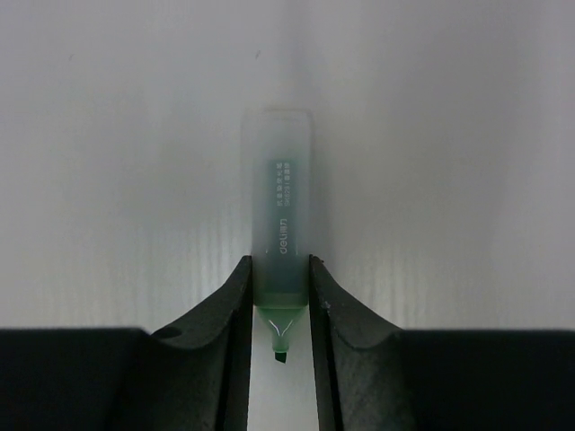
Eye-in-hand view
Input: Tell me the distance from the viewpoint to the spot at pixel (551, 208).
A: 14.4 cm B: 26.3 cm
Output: A
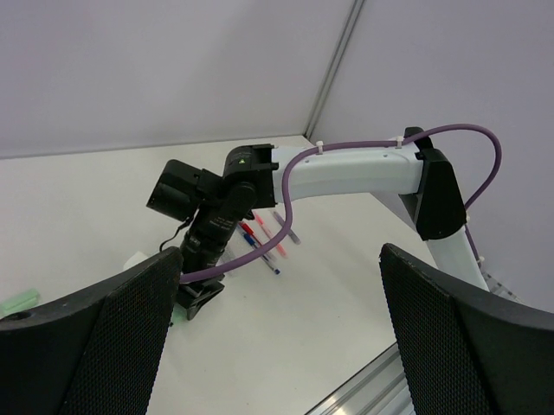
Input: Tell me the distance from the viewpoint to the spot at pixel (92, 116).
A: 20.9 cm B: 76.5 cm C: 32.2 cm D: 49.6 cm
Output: B
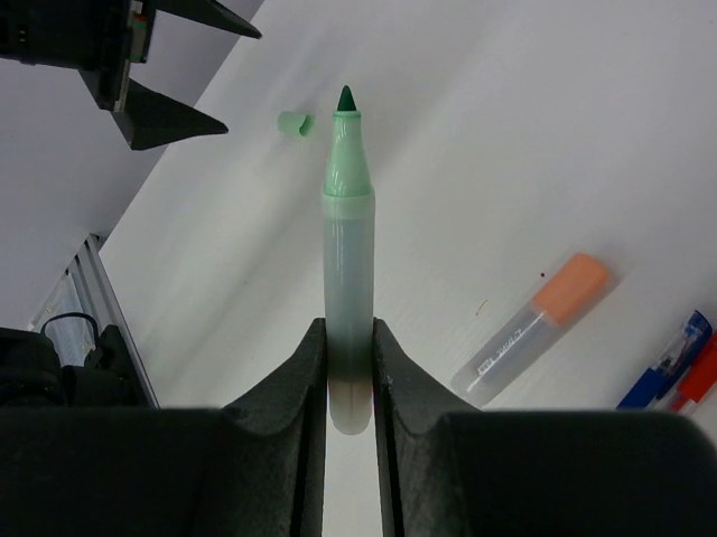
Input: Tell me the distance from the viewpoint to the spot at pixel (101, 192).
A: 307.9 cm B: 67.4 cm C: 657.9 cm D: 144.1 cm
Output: B
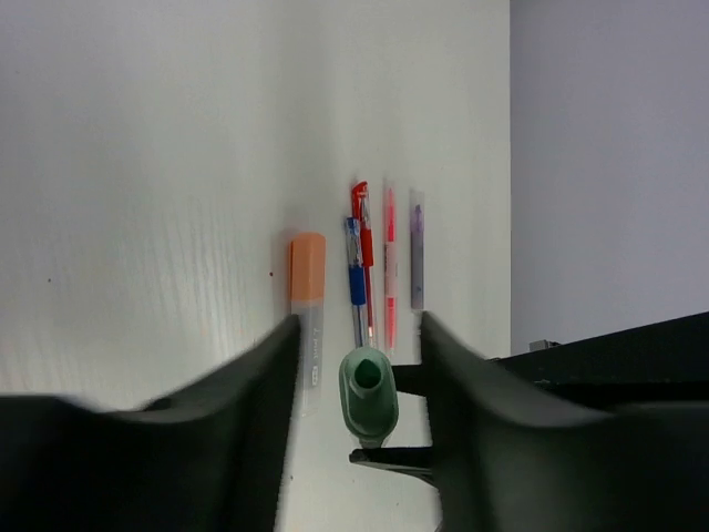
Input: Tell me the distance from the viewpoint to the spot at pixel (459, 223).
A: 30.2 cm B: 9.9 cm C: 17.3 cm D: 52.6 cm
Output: D
